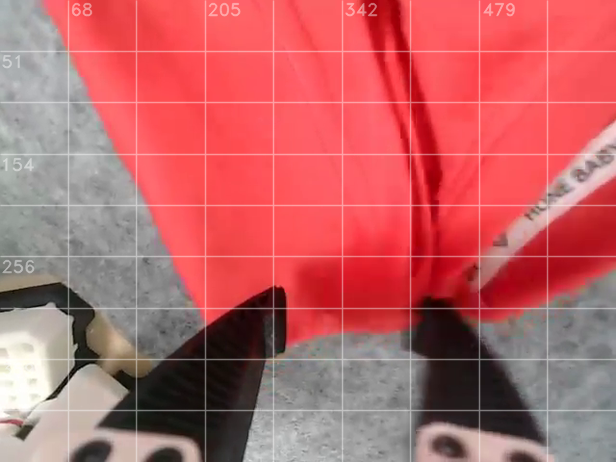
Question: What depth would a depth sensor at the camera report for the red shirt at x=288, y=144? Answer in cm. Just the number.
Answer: 11.0

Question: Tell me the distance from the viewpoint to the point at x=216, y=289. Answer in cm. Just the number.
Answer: 13.2

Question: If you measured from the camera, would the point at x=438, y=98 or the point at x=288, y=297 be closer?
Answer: point at x=438, y=98

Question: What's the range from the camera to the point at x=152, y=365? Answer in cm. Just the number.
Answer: 16.2

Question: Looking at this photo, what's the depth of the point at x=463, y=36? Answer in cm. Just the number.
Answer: 9.6

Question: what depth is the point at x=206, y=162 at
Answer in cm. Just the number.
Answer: 11.6

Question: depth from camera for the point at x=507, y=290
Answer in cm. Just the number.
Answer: 12.6

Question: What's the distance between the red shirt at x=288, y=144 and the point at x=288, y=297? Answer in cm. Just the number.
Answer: 4.8

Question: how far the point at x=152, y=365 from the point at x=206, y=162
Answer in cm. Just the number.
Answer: 8.9

